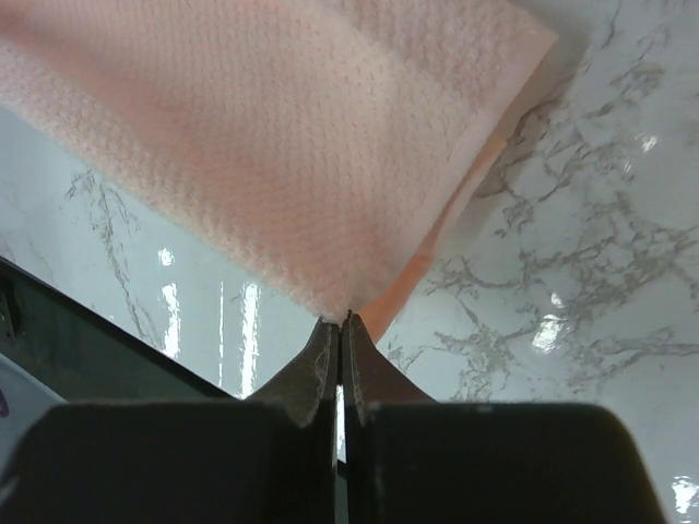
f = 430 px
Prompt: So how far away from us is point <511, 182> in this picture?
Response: I'd estimate 0.155 m.

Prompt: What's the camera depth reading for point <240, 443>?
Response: About 0.032 m from the camera.

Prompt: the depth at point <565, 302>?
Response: 0.162 m.

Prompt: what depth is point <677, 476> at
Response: Maybe 0.165 m.

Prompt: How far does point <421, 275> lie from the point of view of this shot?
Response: It's about 0.170 m away.

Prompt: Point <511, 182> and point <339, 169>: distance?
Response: About 0.063 m.

